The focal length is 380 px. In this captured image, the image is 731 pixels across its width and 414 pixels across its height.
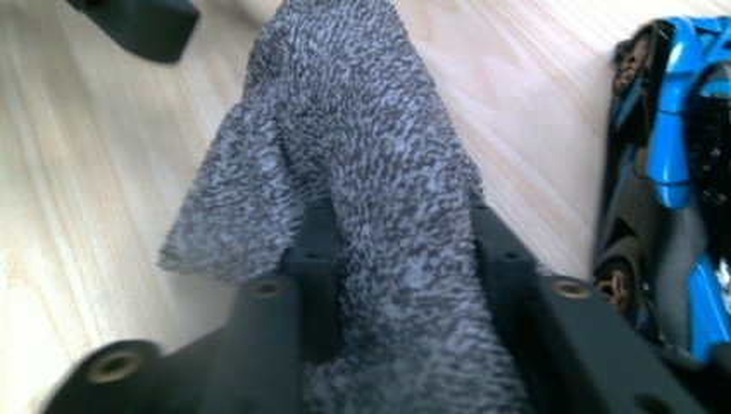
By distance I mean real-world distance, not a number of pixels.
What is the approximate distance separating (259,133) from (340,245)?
0.118 feet

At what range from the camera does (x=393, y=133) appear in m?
0.080

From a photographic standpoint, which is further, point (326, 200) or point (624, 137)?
point (624, 137)

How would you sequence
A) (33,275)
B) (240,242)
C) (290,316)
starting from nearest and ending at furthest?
(290,316) → (240,242) → (33,275)

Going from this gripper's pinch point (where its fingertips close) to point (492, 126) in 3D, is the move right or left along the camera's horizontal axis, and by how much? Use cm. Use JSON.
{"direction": "right", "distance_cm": 3.7}

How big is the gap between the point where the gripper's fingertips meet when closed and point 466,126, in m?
0.051

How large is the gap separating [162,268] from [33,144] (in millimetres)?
77

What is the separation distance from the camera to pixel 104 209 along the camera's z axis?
0.124 meters

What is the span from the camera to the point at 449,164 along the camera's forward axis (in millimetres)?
79

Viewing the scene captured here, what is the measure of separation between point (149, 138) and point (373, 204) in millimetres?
103

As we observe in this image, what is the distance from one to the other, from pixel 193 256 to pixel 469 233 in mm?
63

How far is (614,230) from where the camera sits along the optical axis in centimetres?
10.6

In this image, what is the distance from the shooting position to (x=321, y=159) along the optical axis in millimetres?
89

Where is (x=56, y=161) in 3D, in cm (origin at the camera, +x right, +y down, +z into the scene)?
(-11.1, -1.6, 13.3)

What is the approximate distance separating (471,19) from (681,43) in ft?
0.247

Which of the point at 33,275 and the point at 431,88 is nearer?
the point at 431,88

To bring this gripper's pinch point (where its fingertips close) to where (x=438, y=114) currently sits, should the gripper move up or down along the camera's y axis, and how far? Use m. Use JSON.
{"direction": "up", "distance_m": 0.027}

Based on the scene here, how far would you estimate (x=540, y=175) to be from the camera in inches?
5.00

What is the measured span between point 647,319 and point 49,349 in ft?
0.508

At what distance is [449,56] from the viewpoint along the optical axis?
15.2 centimetres

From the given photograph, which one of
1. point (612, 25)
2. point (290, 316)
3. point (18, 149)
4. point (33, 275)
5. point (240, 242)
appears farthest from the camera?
point (612, 25)

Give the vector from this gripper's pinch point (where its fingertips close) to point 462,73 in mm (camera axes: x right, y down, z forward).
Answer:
(30, -59, 35)

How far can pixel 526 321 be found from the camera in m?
0.067

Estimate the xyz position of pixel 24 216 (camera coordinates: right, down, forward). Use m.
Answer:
(-0.113, 0.003, 0.124)

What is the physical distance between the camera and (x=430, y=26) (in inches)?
6.28

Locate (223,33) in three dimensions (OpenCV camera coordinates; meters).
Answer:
(-0.061, -0.074, 0.160)

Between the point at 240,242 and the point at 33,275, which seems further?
the point at 33,275
